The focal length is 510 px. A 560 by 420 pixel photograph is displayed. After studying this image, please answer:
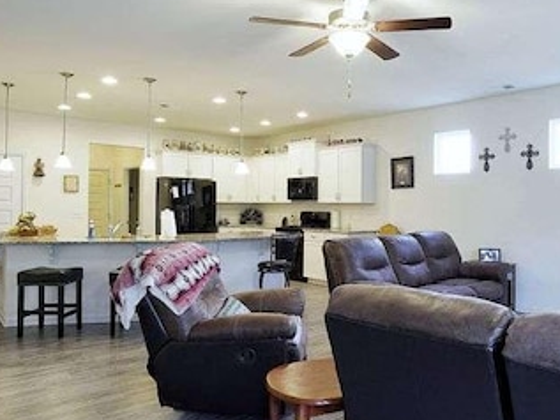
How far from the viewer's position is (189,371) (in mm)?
3073

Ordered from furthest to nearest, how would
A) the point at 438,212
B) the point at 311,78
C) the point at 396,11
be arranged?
the point at 438,212 > the point at 311,78 > the point at 396,11

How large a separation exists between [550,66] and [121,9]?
3.85 meters

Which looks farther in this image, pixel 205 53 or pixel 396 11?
pixel 205 53

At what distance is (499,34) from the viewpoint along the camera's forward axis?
12.6ft

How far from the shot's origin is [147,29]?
4.06 meters

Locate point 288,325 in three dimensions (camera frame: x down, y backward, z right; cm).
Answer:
(64, -288, 6)

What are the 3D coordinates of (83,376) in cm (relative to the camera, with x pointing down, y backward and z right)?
(123, -403, -142)

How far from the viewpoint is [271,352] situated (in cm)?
289

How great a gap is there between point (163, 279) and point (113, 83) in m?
3.59

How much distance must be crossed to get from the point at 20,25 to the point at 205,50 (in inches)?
54.5

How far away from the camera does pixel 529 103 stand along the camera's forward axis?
5731 millimetres

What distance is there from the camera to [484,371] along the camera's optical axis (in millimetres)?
1526

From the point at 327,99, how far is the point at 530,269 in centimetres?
329

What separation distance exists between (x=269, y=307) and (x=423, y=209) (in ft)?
13.2

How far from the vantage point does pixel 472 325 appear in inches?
61.1

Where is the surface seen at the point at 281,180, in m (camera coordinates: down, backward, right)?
(-0.54, -9.26, 0.08)

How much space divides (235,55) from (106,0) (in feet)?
4.59

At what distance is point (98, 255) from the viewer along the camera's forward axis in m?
5.84

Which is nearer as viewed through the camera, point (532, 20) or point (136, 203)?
point (532, 20)

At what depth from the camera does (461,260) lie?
5905mm

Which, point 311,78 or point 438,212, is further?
point 438,212

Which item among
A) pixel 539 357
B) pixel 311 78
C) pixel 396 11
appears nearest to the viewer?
pixel 539 357
